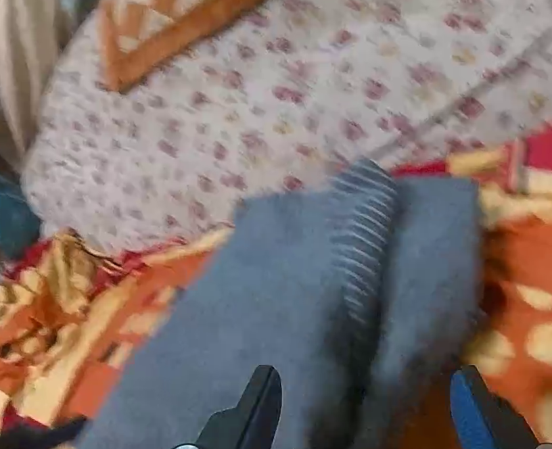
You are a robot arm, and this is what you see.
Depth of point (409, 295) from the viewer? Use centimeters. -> About 21.4 cm.
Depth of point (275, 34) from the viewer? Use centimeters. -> About 57.1 cm.
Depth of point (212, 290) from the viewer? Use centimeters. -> About 30.1 cm.
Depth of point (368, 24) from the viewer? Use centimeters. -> About 50.5 cm.
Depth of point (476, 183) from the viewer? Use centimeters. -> About 27.4 cm.
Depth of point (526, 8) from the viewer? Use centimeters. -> About 37.3 cm.
